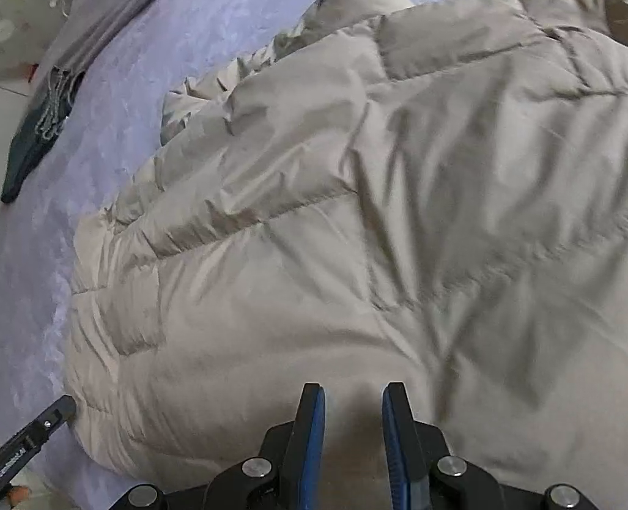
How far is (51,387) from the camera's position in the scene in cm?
48.9

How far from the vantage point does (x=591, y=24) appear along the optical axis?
0.16m

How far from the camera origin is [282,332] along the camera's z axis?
172mm

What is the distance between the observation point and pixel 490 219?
0.13 metres

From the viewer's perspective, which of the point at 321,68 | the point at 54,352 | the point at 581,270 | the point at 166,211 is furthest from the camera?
the point at 54,352

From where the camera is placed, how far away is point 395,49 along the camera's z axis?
0.18 metres

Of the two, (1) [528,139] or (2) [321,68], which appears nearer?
(1) [528,139]

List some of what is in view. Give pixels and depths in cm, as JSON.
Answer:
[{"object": "jacket", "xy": [422, 227], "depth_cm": 15.3}]

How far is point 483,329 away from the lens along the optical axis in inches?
5.12

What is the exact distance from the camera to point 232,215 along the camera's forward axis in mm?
205

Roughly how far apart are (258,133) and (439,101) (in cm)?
10.2

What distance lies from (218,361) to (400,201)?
0.12 m

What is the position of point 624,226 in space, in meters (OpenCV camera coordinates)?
(0.115, -0.015, 0.104)

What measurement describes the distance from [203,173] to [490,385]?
205 millimetres

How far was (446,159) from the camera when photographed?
149 millimetres

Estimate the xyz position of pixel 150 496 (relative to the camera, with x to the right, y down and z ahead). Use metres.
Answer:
(-0.037, 0.049, 0.061)

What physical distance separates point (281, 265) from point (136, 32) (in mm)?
680

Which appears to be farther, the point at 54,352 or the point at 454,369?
the point at 54,352
